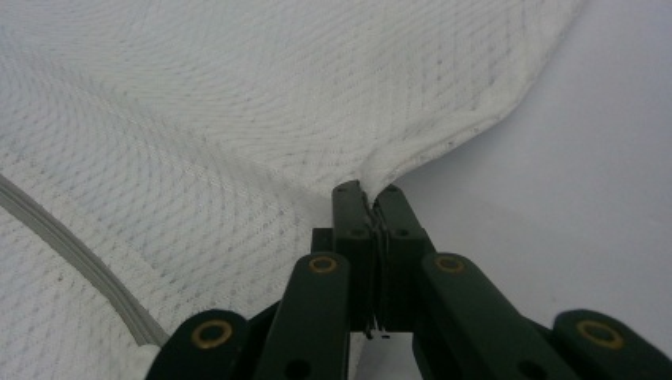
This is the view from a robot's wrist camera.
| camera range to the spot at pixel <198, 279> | 0.116 m. |
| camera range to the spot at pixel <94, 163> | 0.163 m. |
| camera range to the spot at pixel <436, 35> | 0.145 m. |
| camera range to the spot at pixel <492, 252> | 0.125 m. |
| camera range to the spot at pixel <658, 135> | 0.129 m. |
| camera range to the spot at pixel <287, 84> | 0.164 m. |
